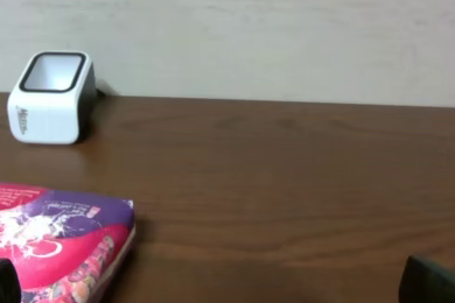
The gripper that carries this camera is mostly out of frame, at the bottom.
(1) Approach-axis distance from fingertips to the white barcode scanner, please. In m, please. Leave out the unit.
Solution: 0.37
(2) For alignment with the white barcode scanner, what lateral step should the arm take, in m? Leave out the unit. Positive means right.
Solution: -0.18
